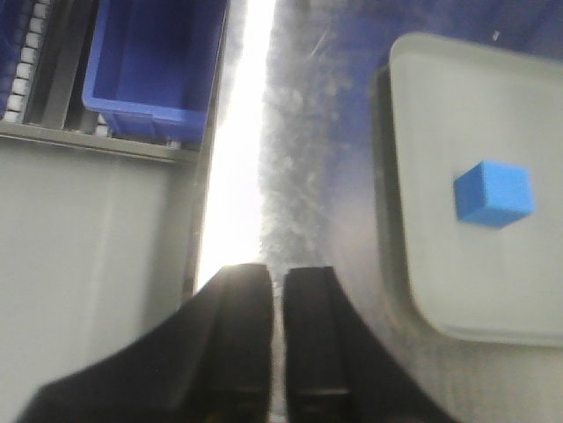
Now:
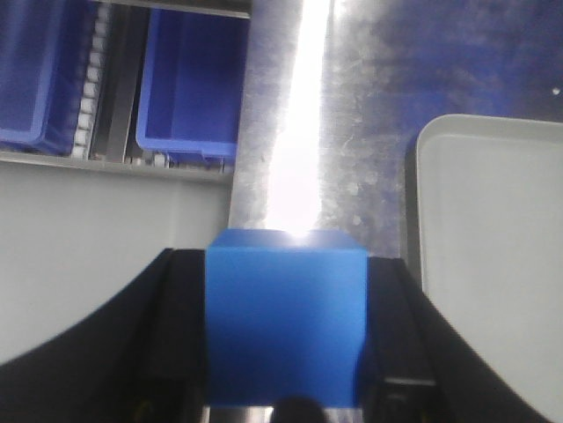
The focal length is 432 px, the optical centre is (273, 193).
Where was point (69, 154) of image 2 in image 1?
[1, 118]
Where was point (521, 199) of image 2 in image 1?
[473, 113]
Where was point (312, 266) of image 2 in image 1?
out of view
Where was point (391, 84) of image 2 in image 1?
[364, 11]
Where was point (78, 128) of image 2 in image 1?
[12, 93]
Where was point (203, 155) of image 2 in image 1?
[154, 120]
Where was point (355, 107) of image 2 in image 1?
[333, 26]
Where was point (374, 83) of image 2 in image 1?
[348, 8]
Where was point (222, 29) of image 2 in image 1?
[173, 11]
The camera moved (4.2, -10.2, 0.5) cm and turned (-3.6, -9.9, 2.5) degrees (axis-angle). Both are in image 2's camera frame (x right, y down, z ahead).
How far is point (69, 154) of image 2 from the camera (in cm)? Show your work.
Same point in image 1: (1, 118)
Lens distortion: small
Without the rotation = (1, 118) rotated by (3.6, 9.9, -2.5) degrees = (90, 107)
Shift in y = 107 - 154 = -47 px
Pixels from centre = 107 - 193 = -86 px
Depth = (focal length * move down - pixels from centre * move ahead) / shift = (432 * (-10.2) - (-86) * 0.5) / (-47) = (-4406.4 - (-43)) / (-47) = -4363.4 / (-47) = 92.8 cm
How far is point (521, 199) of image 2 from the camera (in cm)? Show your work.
Same point in image 1: (473, 113)
Lens distortion: small
Without the rotation = (473, 113) rotated by (3.6, 9.9, -2.5) degrees = (572, 63)
Shift in y = 63 - 199 = -136 px
Pixels from centre = 63 - 193 = -130 px
Depth = (focal length * move down - pixels from centre * move ahead) / shift = (432 * (-10.2) - (-130) * 0.5) / (-136) = (-4406.4 - (-65)) / (-136) = -4341.4 / (-136) = 31.9 cm
